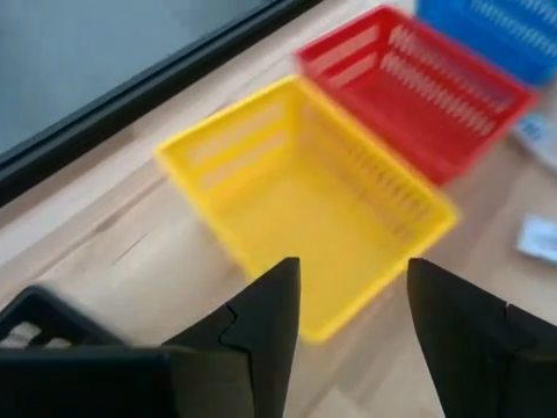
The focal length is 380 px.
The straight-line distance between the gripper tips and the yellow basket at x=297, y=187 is 18.1 centimetres.
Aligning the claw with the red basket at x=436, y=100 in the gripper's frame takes 8.8 centimetres to the right and 3.6 centimetres up.
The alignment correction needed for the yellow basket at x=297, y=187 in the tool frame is 3.0 centimetres to the left and 2.4 centimetres down.
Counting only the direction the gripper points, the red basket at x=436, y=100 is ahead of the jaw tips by 24.2 centimetres.
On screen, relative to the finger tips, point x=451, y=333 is lower.
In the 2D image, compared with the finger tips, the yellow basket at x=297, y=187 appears higher.
